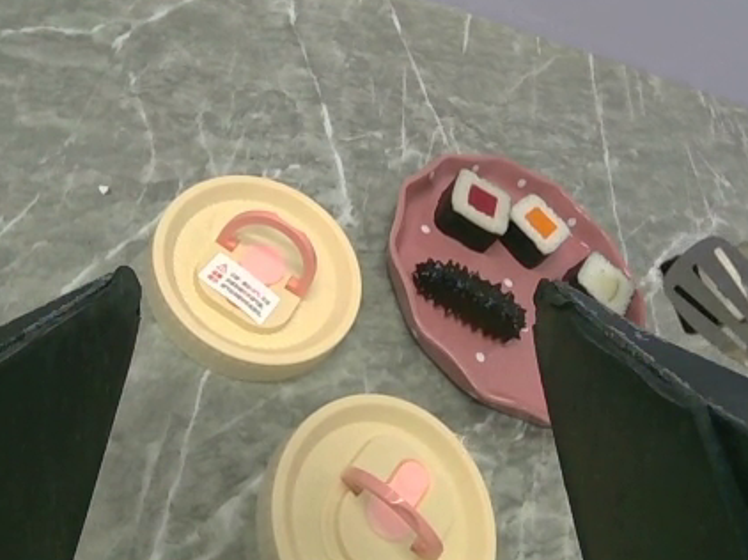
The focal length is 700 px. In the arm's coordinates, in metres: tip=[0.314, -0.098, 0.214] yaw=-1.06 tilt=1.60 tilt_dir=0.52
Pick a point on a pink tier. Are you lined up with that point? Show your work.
Pink tier: at (502, 380)
Where the gripper would land if lowered vertically: (138, 536)
Offset right in the image ≈ 0.185 m
Offset up in the image ≈ 0.107 m
Image right, in the arm's axes = (cos(yaw), sin(yaw)) = (cos(-1.06), sin(-1.06)) = (0.489, -0.872)
Image up, in the arm's axes = (-sin(yaw), cos(yaw)) = (0.872, 0.489)
Move = offset right × image right + offset up × image up = 0.185 × (0.489, -0.872) + 0.107 × (0.872, 0.489) = (0.184, -0.109) m
New position = tip + move = (0.314, -0.098) + (0.184, -0.109) = (0.498, -0.207) m
Length of the move = √(0.184² + (-0.109)²) = 0.214 m
Lined up (within 0.02 m)? 0.214 ≥ 0.02, so no
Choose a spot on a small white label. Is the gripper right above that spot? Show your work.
Small white label: at (224, 275)
Where the gripper would land if lowered vertically: (138, 536)
Offset right in the image ≈ 0.013 m
Offset up in the image ≈ 0.121 m
Image right, in the arm's axes = (cos(yaw), sin(yaw)) = (cos(-1.06), sin(-1.06)) = (0.489, -0.872)
Image up, in the arm's axes = (-sin(yaw), cos(yaw)) = (0.872, 0.489)
Move = offset right × image right + offset up × image up = 0.013 × (0.489, -0.872) + 0.121 × (0.872, 0.489) = (0.112, 0.048) m
New position = tip + move = (0.314, -0.098) + (0.112, 0.048) = (0.426, -0.050) m
Length of the move = √(0.112² + 0.048²) = 0.122 m
Lined up (within 0.02 m)? 0.122 ≥ 0.02, so no
